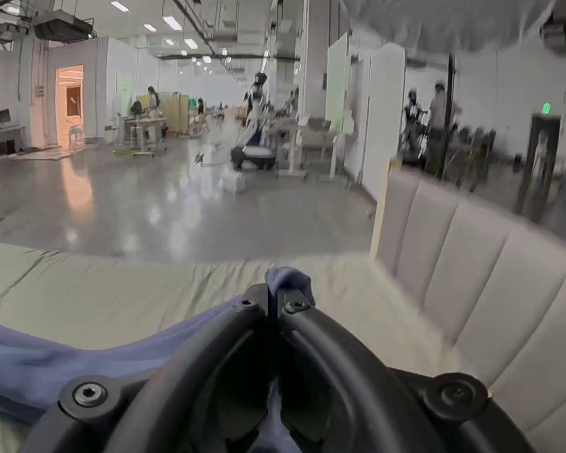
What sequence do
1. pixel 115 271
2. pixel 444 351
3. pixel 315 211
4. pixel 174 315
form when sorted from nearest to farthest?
pixel 444 351, pixel 174 315, pixel 115 271, pixel 315 211

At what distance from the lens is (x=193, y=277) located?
0.768 m

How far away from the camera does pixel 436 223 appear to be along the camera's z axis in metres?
0.552

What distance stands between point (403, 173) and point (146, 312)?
79.2 cm

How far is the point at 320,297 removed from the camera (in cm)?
71.4

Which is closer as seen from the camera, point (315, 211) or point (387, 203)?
point (387, 203)

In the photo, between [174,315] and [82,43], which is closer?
[174,315]

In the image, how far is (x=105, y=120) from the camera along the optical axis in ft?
16.438

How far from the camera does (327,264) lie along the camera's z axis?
85.8 centimetres

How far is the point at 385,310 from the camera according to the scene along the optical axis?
0.653 m

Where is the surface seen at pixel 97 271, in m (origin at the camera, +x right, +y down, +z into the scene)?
(-0.605, 0.178, 0.719)

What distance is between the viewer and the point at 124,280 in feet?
2.325

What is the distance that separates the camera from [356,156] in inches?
125.24

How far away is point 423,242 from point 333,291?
287 millimetres

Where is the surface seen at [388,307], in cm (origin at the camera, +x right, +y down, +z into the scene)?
(28.5, 22.8, 66.3)

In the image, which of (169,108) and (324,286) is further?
(169,108)

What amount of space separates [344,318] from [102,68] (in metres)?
7.184

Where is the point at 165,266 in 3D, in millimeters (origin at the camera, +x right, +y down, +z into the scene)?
(-384, 143, 806)

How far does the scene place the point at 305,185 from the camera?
3.074 metres

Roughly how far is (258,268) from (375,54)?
251.0 cm

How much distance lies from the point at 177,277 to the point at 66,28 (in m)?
7.477

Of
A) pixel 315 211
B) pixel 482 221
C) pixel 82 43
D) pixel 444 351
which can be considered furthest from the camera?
pixel 82 43

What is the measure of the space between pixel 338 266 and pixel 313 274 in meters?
0.094
